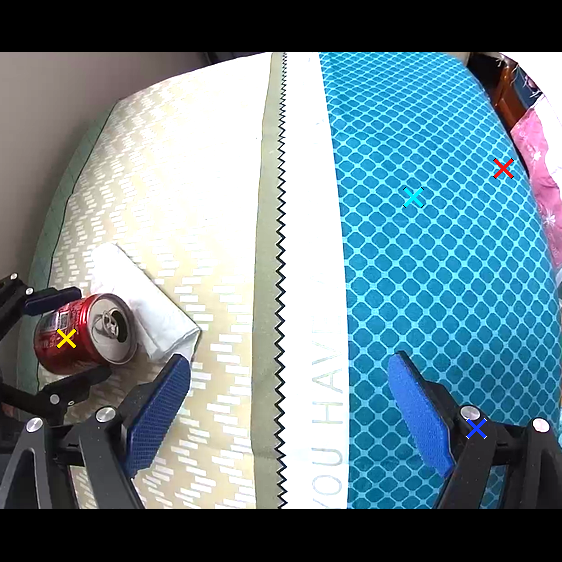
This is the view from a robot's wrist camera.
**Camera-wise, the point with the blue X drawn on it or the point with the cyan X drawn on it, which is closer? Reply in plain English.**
The point with the blue X drawn on it is closer to the camera.

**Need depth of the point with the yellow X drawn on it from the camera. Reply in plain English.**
0.160 m.

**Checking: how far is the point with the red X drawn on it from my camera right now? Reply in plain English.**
0.172 m from the camera.

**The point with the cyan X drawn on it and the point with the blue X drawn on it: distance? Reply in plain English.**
Around 0.170 m.

